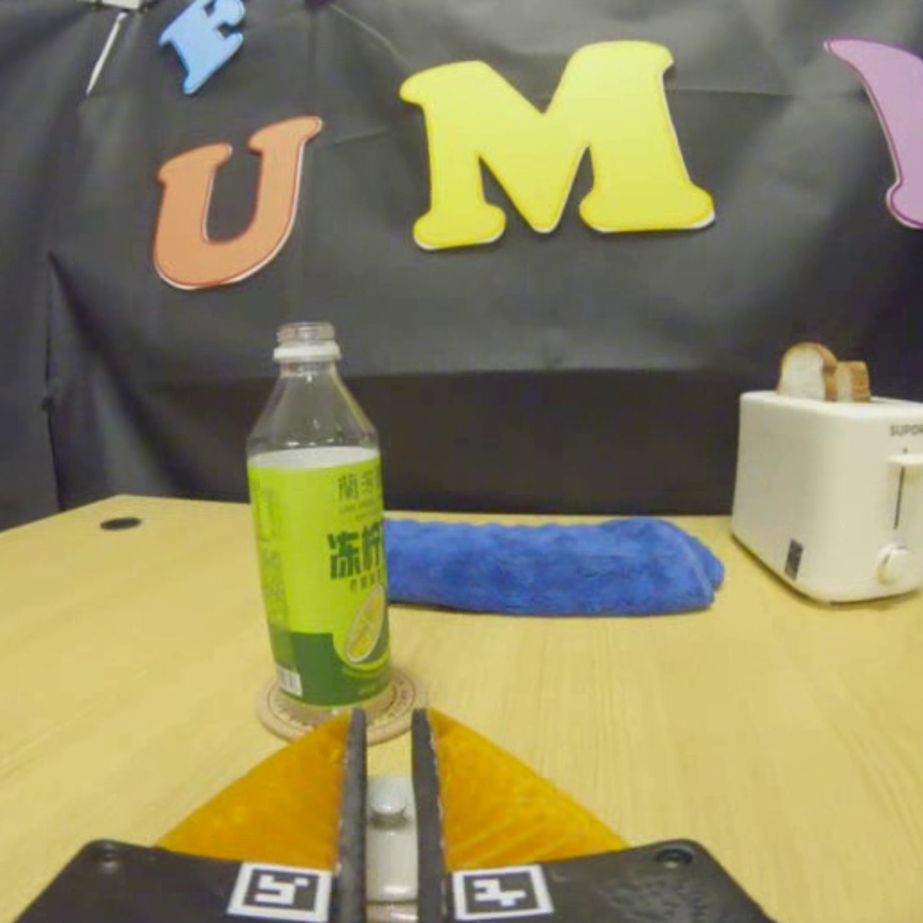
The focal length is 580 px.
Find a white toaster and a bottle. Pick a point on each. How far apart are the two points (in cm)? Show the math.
White toaster: at (841, 463), depth ≈ 31.6 cm
Bottle: at (314, 459), depth ≈ 24.3 cm
Gap across the image ≈ 34.7 cm
Depth gap = 31.6 - 24.3 = 7.3 cm
Distance = sqrt(gap across the image^2 + depth gap^2) = sqrt(34.7^2 + 7.3^2) = 35.5 cm
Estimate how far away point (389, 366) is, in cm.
67.9
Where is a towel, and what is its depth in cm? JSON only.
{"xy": [626, 567], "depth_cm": 43.2}
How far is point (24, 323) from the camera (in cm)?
80.6
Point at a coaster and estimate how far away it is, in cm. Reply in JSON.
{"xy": [284, 723], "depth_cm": 26.2}
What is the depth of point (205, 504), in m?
0.780
